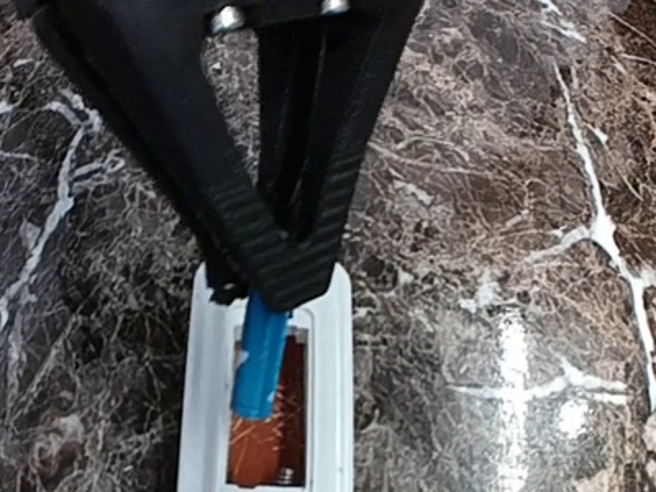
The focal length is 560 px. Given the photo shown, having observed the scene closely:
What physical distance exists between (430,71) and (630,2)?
0.192m

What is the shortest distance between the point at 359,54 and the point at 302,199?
1.25 inches

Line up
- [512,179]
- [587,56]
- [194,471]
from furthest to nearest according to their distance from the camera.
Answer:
[587,56] → [512,179] → [194,471]

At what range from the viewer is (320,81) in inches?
4.30

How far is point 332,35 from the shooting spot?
0.105 metres

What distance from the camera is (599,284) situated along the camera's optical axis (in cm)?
20.5

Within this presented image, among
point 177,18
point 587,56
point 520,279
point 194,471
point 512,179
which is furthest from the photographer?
point 587,56

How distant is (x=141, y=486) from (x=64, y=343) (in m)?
0.054

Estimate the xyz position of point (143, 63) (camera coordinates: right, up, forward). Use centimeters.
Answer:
(-2.6, 2.7, 7.5)

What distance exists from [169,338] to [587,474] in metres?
0.149

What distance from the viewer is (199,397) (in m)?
0.148

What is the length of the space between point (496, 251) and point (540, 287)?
2.1cm

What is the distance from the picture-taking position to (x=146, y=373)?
0.168m

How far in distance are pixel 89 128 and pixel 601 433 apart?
0.228m

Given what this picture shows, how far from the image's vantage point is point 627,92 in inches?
10.58

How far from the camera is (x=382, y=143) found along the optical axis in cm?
22.5

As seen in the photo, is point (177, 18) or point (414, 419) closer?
point (177, 18)

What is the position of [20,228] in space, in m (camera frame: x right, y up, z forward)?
(-0.114, 0.009, 0.188)

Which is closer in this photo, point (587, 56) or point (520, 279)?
point (520, 279)

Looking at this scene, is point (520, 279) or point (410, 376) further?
point (520, 279)

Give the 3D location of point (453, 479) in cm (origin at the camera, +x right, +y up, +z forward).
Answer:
(4.1, -7.1, 16.3)

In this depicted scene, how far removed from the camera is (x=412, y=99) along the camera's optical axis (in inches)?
9.47

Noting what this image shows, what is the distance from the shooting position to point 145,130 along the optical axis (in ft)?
0.287
